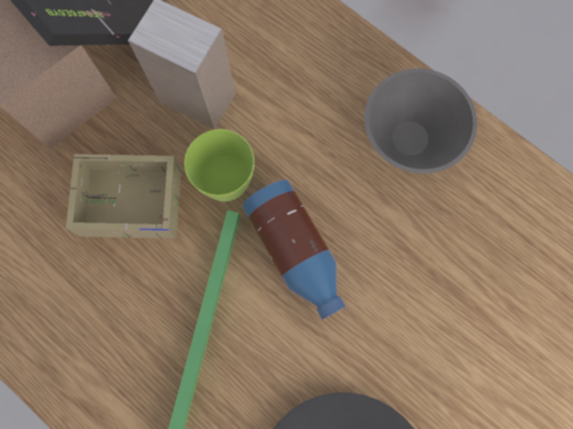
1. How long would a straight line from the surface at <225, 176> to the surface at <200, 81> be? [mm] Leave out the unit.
138
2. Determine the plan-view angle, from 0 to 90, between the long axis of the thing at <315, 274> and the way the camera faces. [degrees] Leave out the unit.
28
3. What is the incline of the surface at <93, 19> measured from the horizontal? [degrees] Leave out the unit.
48
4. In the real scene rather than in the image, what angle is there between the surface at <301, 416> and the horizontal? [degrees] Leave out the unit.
20
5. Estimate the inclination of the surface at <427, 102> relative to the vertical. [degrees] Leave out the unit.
35
